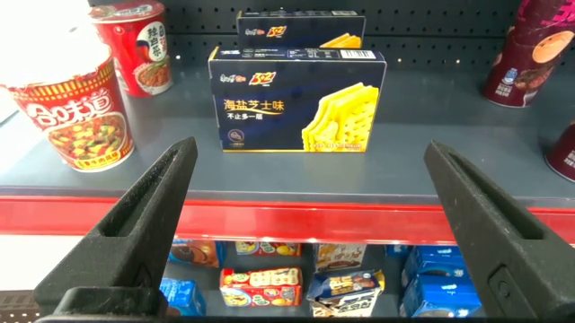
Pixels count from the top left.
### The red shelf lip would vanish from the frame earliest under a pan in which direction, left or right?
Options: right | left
right

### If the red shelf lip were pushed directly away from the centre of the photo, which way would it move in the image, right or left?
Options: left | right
left

